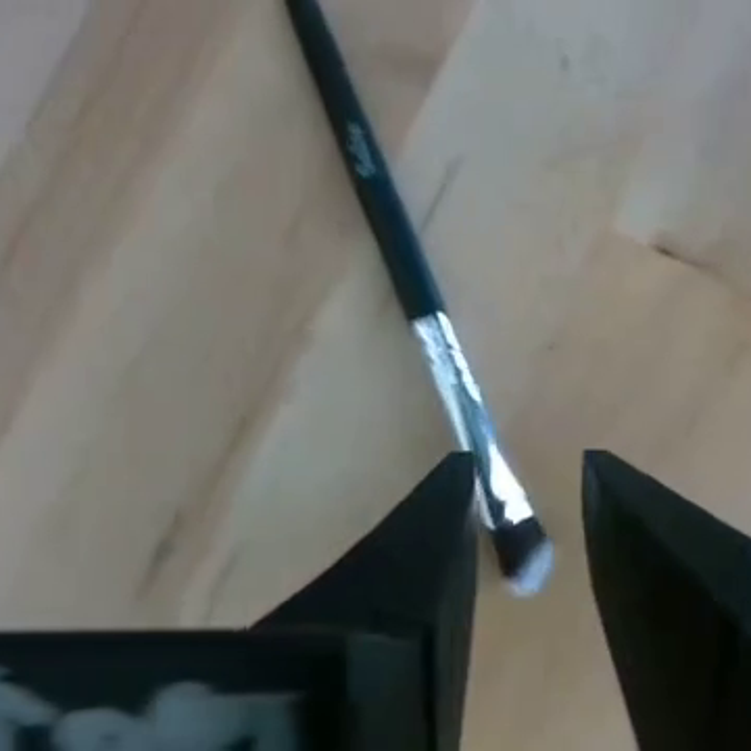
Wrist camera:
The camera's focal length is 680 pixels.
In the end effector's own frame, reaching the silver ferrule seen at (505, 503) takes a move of 0.5 cm to the left, 1.2 cm down and 1.4 cm forward.
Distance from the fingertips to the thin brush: 2.1 cm.
